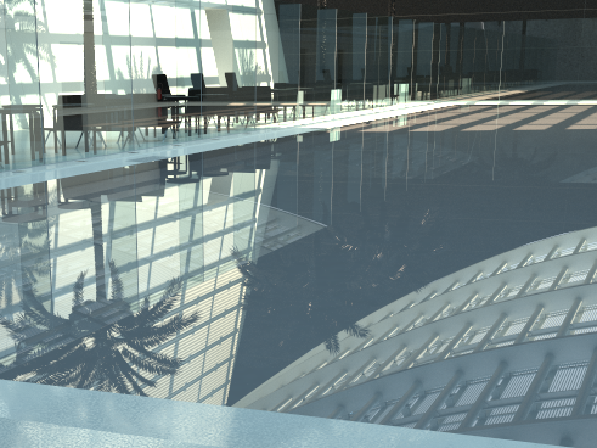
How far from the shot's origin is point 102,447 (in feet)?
12.1

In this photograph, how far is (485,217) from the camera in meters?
10.1

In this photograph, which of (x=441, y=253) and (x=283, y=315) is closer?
(x=283, y=315)

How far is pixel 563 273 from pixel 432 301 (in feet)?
4.35

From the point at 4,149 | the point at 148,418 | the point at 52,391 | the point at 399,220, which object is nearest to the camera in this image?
the point at 148,418

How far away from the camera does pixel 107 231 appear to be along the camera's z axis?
30.4ft

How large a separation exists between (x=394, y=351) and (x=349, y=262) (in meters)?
2.52

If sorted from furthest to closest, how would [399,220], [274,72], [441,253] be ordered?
[274,72] → [399,220] → [441,253]

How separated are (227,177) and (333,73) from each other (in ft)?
49.2

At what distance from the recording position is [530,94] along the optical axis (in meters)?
39.6

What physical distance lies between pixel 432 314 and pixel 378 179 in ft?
24.8

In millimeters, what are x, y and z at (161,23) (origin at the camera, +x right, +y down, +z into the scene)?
(-2382, -3369, 18979)

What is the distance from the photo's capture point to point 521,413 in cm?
431

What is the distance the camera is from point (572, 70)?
39.1 m

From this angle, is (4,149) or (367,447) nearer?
(367,447)

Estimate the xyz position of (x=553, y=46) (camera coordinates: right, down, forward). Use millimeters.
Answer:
(8585, -5808, 39151)

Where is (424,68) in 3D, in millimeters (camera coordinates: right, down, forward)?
(4204, -5102, 38404)

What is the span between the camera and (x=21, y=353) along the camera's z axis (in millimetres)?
5155

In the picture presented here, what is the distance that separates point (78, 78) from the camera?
53.7 feet

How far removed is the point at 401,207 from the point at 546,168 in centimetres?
459

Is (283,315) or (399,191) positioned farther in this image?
(399,191)

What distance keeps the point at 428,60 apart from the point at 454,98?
220cm

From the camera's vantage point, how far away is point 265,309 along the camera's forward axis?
20.3 feet
